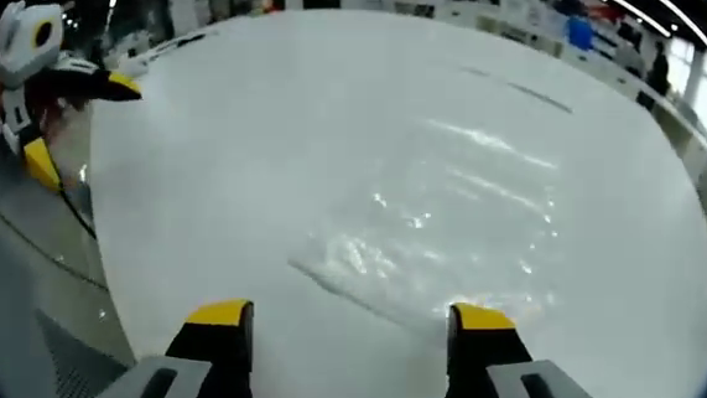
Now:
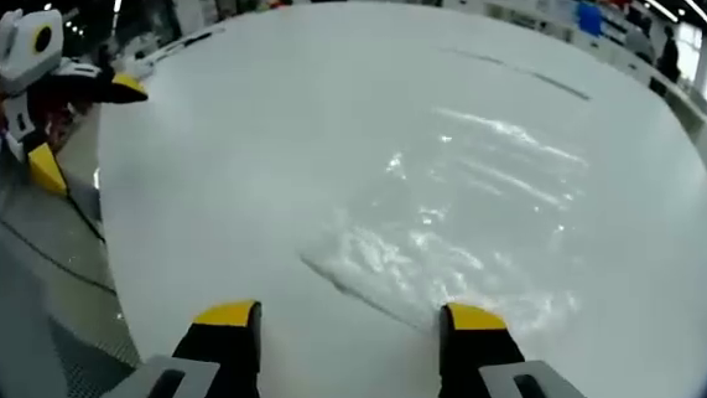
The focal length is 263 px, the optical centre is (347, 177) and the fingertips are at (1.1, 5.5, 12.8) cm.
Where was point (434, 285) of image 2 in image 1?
[419, 287]
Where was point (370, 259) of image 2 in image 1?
[355, 262]
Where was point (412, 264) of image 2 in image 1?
[397, 267]
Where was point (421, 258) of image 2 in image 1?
[405, 261]
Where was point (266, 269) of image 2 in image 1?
[256, 270]
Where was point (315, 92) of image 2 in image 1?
[305, 99]
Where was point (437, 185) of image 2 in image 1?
[422, 192]
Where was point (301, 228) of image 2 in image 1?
[290, 232]
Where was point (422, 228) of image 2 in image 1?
[406, 233]
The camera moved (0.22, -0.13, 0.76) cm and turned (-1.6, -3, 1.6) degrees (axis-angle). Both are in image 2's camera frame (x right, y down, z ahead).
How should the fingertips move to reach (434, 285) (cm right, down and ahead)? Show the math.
Same point in image 1: (419, 287)
Lens distortion: too large to triangulate
Depth by eye ≈ 13.2 cm
Right of the camera ≈ 4.8 cm
Down from the camera ≈ 6.1 cm
From the fingertips = (right, down, depth) - fingertips = (4.8, 6.1, 13.2) - (1.1, 5.5, 12.8) = (3.7, 0.6, 0.4) cm
Between the fingers? maybe
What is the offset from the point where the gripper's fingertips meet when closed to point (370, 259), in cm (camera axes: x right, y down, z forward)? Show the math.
Same point in image 1: (355, 262)
Lens distortion: small
Corrected for the turn = (355, 262) rotated by (1.6, 3, -1.6) degrees = (371, 254)
Shift in y = 254 - 259 = -5 px, too small to triangulate
Depth by eye ≈ 14.8 cm
Right of the camera ≈ 1.4 cm
Down from the camera ≈ 4.8 cm
From the fingertips = (right, down, depth) - fingertips = (1.4, 4.8, 14.8) - (1.1, 5.5, 12.8) = (0.3, -0.7, 2.0) cm
Between the fingers? no
